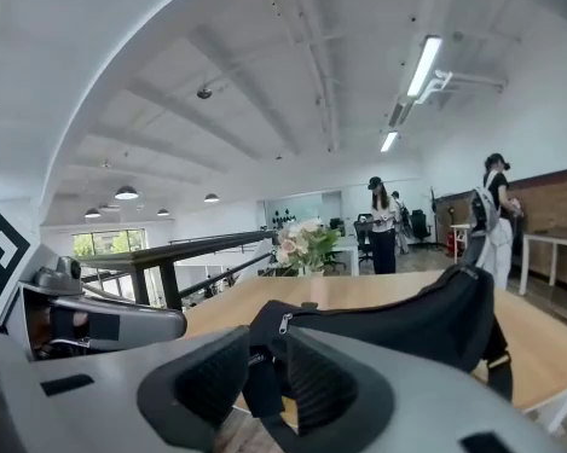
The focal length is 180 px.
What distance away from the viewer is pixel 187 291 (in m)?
0.799

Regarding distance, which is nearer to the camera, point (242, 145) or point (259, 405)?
point (259, 405)

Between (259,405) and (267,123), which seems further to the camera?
(267,123)

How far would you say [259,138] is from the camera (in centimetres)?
509.9

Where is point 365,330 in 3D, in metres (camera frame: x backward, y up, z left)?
(-0.231, -0.147, -0.122)

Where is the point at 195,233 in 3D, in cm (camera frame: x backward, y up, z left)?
(-582.8, -22.3, 302.6)

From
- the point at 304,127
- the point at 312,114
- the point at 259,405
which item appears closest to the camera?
the point at 259,405

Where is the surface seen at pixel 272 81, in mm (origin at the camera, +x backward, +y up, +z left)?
(-2857, 2627, 140)

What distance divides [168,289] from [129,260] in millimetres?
236

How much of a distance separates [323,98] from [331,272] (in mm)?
3479

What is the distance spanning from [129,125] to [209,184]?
3.358 m

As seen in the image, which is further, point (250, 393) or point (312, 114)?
point (312, 114)

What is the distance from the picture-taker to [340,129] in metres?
4.753

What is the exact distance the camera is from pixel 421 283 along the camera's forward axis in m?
0.652

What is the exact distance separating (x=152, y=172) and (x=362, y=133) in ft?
20.579

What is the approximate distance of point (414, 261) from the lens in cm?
361.1

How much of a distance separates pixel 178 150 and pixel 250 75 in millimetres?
3055

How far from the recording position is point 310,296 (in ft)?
2.292

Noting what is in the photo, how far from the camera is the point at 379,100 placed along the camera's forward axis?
3318mm

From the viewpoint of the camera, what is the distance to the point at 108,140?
113.91 inches

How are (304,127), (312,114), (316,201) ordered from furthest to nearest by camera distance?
(316,201) > (304,127) > (312,114)

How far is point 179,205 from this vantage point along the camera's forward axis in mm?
5983

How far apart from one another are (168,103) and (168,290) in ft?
12.527
